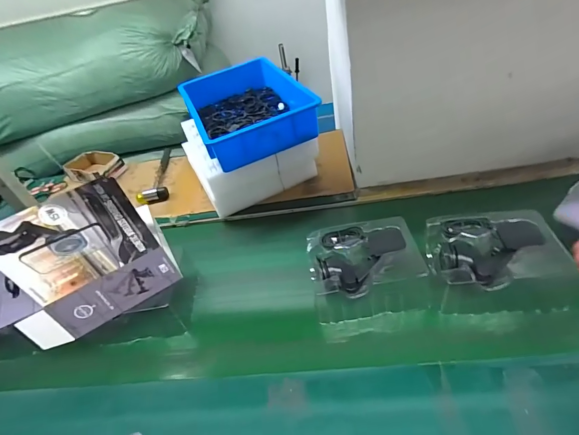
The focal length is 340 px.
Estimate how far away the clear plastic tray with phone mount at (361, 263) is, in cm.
63.1
